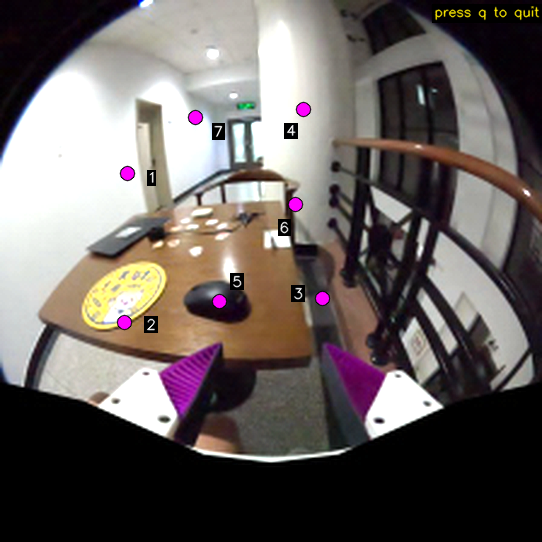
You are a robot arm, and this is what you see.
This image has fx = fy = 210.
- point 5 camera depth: 1.0 ft.
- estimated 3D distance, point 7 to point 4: 13.4 ft.
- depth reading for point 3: 4.5 ft.
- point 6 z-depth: 5.5 ft.
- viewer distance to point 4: 4.0 ft.
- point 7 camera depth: 12.4 ft.
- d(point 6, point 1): 7.2 ft.
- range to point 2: 1.0 ft.
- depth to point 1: 6.6 ft.
